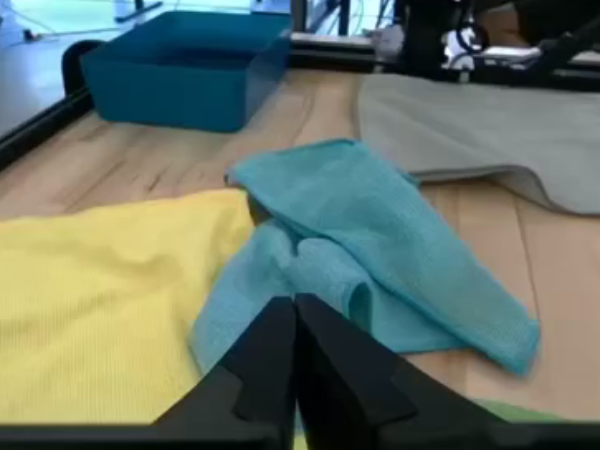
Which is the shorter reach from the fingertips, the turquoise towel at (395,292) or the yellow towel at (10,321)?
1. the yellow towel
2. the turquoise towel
2
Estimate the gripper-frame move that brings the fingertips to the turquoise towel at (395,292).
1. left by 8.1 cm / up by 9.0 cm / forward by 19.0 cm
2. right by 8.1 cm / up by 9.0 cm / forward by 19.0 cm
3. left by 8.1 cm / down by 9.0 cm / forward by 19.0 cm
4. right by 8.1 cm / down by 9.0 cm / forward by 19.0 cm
4
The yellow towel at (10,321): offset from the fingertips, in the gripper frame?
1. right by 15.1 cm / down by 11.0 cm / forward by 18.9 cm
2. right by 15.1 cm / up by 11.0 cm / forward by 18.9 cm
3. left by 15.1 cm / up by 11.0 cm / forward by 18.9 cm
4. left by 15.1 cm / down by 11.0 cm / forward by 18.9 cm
4
